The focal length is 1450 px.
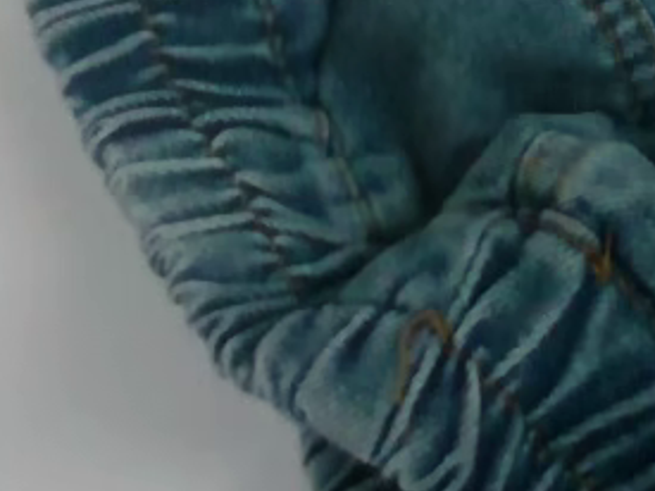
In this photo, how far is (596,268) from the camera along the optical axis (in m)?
0.240

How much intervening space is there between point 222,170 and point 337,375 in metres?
0.048

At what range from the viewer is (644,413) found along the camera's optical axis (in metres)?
0.235

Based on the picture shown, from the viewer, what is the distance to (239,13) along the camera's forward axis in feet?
0.896

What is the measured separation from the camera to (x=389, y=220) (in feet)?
0.864

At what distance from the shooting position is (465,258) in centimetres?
24.4

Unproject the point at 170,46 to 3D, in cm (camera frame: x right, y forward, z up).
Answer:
(-2.9, 27.3, 3.7)

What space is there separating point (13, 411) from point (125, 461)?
0.074ft

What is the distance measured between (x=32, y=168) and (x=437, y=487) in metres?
0.100

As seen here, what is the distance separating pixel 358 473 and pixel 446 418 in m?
0.024

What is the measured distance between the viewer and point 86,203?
0.911ft

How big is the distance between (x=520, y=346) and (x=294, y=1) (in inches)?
3.24

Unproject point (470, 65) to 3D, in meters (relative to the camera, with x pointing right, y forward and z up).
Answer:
(0.025, 0.257, 0.032)

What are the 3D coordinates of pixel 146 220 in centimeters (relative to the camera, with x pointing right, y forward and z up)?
(-3.3, 27.0, 0.5)

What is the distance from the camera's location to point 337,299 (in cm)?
25.5

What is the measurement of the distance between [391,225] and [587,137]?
3.9cm

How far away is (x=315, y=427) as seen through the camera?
9.82 inches

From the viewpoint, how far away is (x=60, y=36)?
274 millimetres
